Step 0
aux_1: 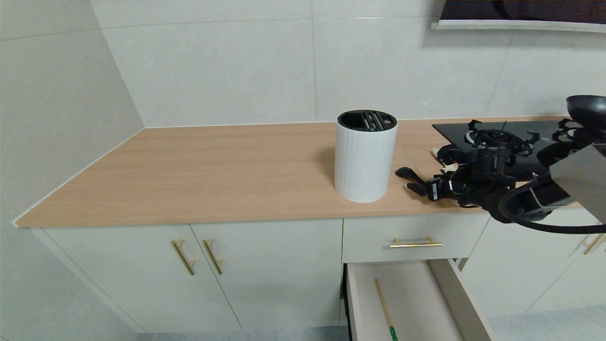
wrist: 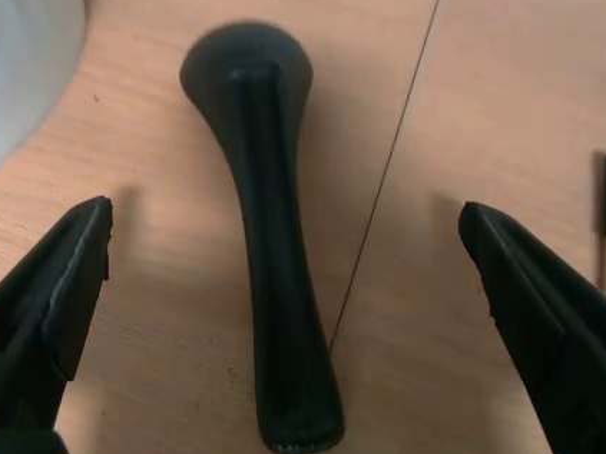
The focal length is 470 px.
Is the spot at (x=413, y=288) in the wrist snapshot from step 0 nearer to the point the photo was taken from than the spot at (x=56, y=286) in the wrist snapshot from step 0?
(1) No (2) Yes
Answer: (1)
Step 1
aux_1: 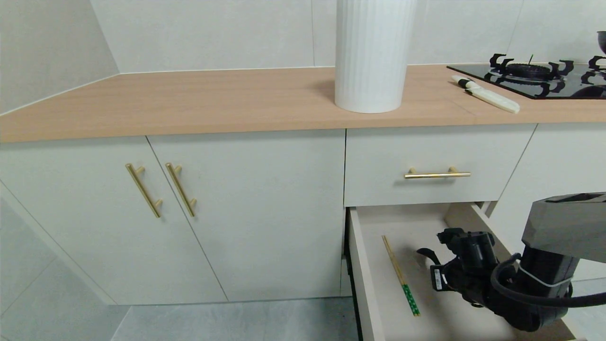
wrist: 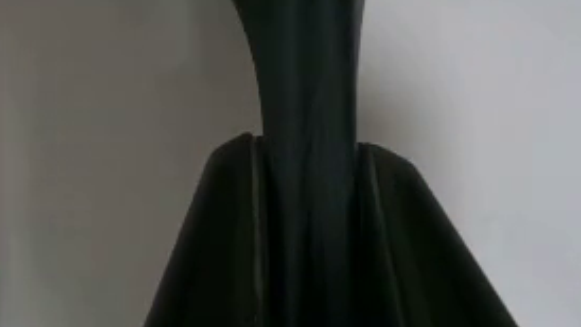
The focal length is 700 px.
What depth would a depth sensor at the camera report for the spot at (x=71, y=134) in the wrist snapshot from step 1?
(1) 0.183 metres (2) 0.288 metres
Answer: (1)
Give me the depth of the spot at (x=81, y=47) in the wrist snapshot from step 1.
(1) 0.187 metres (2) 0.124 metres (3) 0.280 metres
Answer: (1)
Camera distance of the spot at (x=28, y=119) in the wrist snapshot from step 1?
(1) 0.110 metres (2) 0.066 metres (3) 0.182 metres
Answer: (3)
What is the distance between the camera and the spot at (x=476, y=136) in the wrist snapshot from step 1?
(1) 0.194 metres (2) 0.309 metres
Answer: (1)
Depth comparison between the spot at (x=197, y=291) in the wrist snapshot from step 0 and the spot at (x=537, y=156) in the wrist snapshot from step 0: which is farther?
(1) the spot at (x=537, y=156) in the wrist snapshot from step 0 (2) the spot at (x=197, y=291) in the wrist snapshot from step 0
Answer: (1)
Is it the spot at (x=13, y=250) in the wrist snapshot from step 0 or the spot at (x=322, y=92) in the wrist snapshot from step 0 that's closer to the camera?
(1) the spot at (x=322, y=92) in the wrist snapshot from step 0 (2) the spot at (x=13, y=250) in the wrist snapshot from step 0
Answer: (2)
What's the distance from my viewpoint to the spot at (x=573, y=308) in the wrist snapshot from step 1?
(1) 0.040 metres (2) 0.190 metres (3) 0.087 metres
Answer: (2)
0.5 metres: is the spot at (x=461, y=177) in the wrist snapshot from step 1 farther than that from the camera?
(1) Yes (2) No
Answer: (2)
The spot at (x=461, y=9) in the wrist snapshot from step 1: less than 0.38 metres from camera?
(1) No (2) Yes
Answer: (2)
